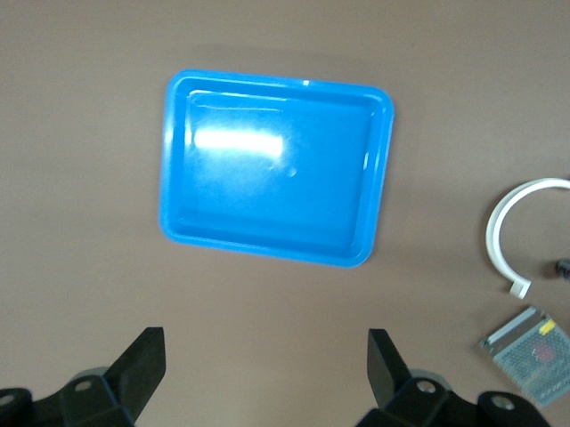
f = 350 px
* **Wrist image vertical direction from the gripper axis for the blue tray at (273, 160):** up
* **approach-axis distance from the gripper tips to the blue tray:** 38.4 cm
